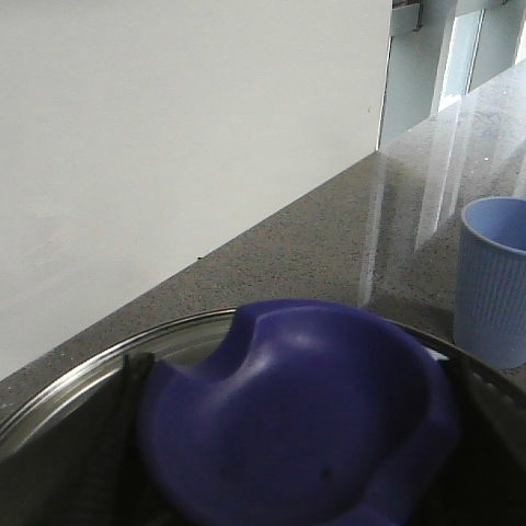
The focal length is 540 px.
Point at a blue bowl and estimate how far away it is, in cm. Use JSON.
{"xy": [316, 421], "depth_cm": 9.7}
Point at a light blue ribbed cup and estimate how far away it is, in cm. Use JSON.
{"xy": [525, 262], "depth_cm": 34.4}
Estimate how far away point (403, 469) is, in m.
0.09
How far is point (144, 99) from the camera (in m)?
0.40
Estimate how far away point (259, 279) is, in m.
0.48
